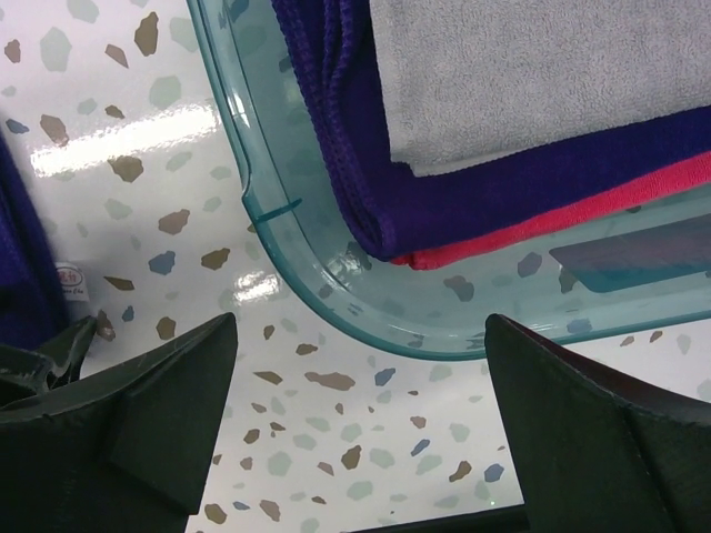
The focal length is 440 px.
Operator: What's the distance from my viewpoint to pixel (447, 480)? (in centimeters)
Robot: 29.5 cm.
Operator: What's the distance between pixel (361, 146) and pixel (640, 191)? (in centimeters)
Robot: 13.7 cm.
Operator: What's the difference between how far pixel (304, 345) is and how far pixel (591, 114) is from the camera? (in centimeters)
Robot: 9.4 cm.
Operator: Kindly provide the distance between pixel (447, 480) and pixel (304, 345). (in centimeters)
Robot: 13.6 cm.
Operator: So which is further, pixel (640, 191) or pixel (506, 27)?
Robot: Pixel (640, 191).
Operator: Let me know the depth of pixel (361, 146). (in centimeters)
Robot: 20.5 cm.
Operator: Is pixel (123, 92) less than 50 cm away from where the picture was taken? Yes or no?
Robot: Yes.
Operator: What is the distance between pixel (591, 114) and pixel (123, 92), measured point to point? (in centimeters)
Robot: 22.7 cm.
